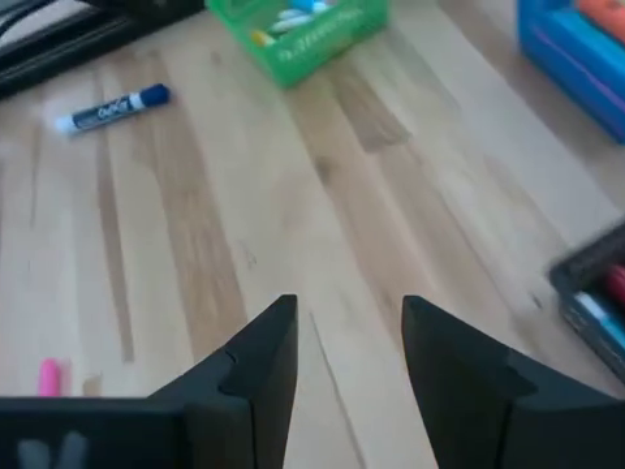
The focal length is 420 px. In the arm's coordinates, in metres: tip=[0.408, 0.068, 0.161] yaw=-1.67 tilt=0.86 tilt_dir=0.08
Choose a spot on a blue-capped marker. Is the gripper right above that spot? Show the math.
Blue-capped marker: pixel (115, 107)
Going straight down, the gripper lands at: (385, 394)
Error right in the picture ≈ -0.243 m
Error up in the picture ≈ 0.275 m
Picture right, in the arm's axes = (cos(yaw), sin(yaw)) = (cos(-1.67), sin(-1.67)) = (-0.099, -0.995)
Picture up, in the arm's axes = (-sin(yaw), cos(yaw)) = (0.995, -0.099)
Move = error right × picture right + error up × picture up = -0.243 × (-0.099, -0.995) + 0.275 × (0.995, -0.099) = (0.298, 0.215) m
New position = tip + move = (0.408, 0.068) + (0.298, 0.215) = (0.706, 0.283) m
Length of the move = √(0.298² + 0.215²) = 0.367 m
Lined up (within 0.02 m)? 0.367 ≥ 0.02, so no
